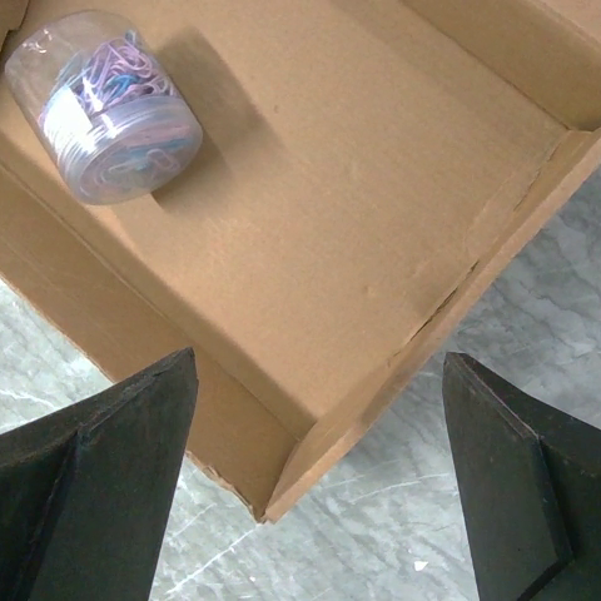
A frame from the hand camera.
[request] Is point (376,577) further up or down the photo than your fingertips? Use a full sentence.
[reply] Point (376,577) is further down in the photo.
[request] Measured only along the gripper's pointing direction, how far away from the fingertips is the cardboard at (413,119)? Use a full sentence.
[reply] Along the tool axis, the cardboard at (413,119) sits beyond the tool tip by 119 mm.
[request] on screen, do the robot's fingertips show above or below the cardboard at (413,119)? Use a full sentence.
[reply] In the image, the robot's fingertips are below the cardboard at (413,119).
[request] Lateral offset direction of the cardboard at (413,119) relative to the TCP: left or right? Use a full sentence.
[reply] In the photo, the cardboard at (413,119) is found to the right of the gripper.
